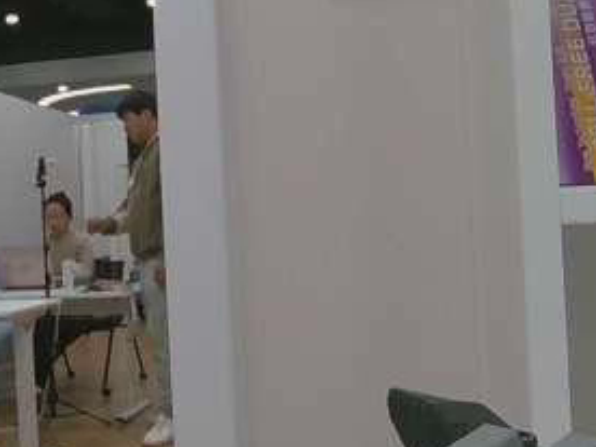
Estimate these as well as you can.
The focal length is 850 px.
| the spot at (253,268) distance to camera | 71.6 cm |
| nearer the camera, the spot at (279,158) or the spot at (80,1) | the spot at (279,158) |
| the spot at (260,391) z distance from camera | 71.9 cm |
| the spot at (186,359) depth | 72.0 cm |
